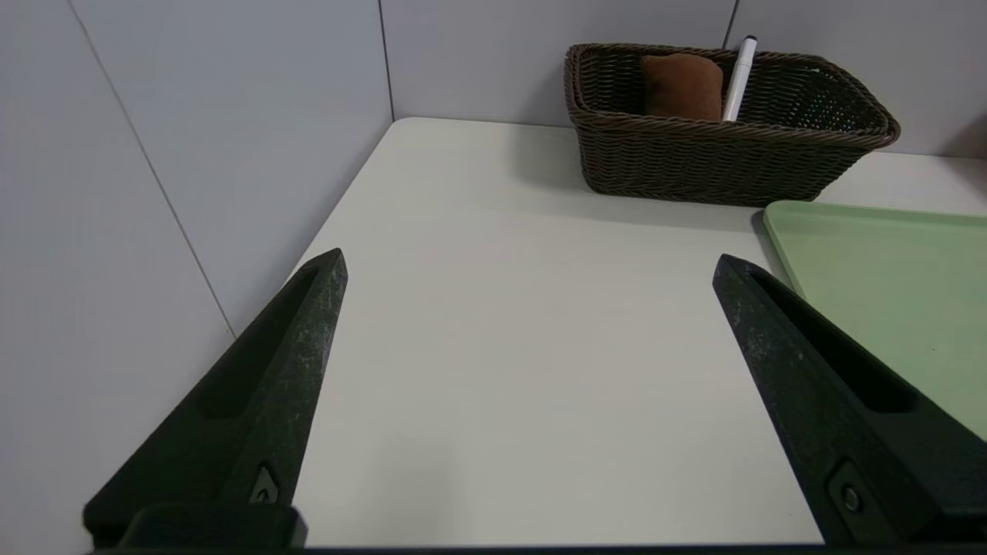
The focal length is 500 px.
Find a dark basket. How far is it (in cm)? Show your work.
Pixel: (717, 159)
Endpoints: (571, 118), (898, 137)
Span in pixels = √((898 − 571)² + (137 − 118)²) = 328 px
Physical span ≈ 28.1 cm
Distance = focal length × physical span ÷ span in pixels = 500 × 28.1 ÷ 328 = 42.8 cm
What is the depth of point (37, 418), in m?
0.232
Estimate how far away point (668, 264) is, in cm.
44.2
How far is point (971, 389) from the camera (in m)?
0.337
